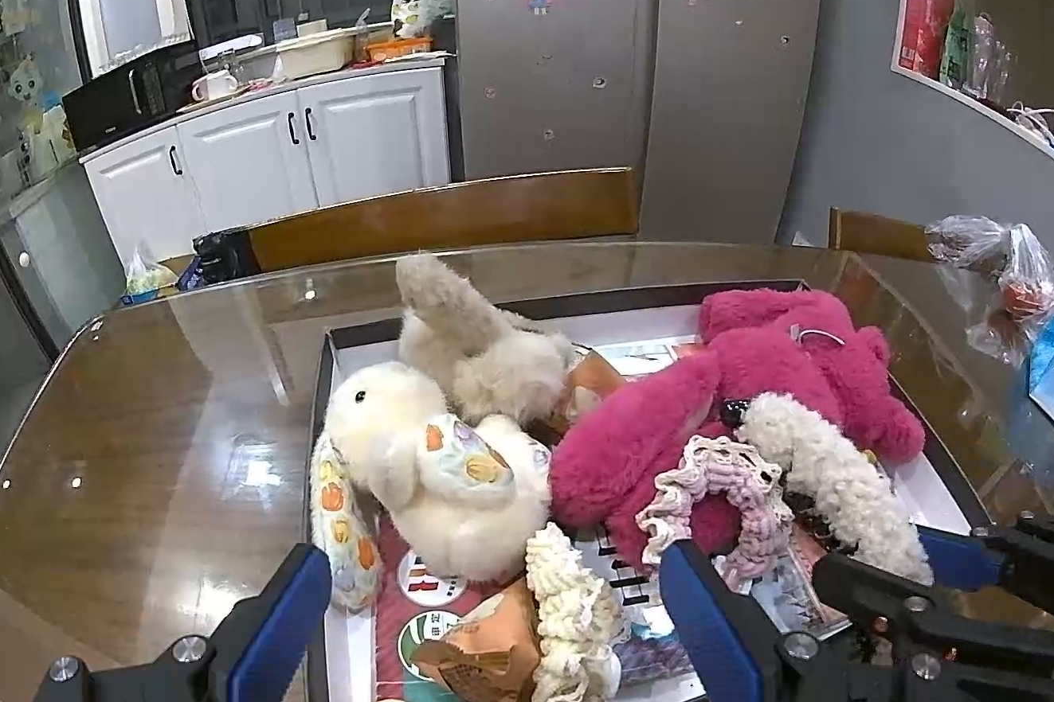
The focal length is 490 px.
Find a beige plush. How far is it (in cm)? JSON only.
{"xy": [478, 351], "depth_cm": 20.2}
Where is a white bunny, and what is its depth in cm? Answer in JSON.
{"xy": [430, 470], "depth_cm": 15.7}
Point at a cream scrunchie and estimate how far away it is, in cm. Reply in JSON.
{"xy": [574, 622], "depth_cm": 13.6}
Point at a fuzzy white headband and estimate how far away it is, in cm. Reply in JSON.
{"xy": [836, 470], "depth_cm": 13.7}
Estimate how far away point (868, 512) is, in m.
0.125
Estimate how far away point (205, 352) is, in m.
0.317
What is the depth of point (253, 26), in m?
1.235
